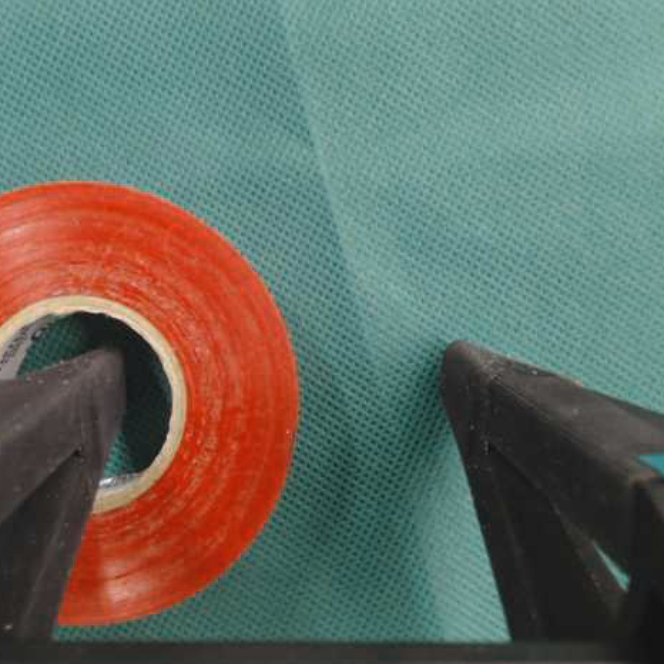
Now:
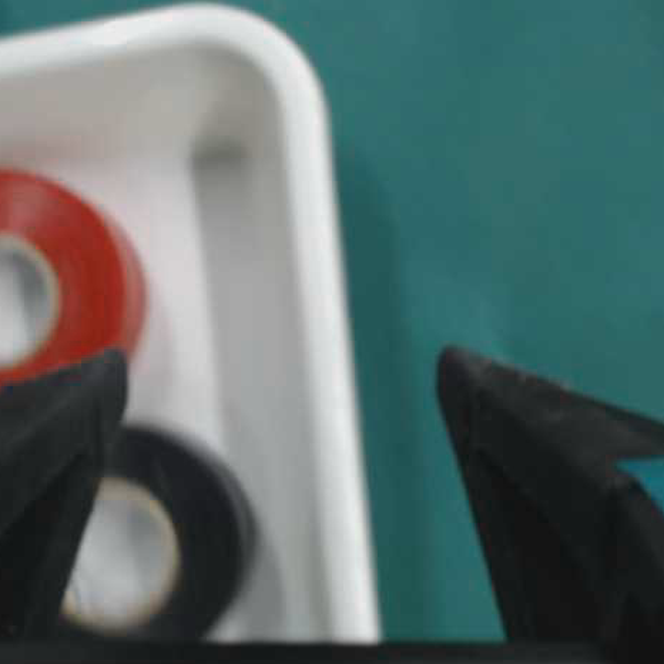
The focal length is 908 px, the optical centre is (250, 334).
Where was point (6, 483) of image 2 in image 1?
on the gripper
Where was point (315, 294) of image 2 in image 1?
out of view
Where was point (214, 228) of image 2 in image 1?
out of view
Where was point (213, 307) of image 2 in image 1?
out of view
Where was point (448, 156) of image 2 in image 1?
out of view
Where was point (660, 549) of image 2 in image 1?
on the gripper
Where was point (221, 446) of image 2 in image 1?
out of view
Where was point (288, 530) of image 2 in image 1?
out of view
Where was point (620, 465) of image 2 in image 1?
on the gripper
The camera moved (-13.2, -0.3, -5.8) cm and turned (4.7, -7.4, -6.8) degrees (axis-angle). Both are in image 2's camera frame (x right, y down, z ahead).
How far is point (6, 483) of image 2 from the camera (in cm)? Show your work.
Same point in image 1: it moves with the camera, so can't triangulate
Depth: about 10.9 cm
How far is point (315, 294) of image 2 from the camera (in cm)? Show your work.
Same point in image 1: out of view, so can't triangulate
Depth: about 20.3 cm
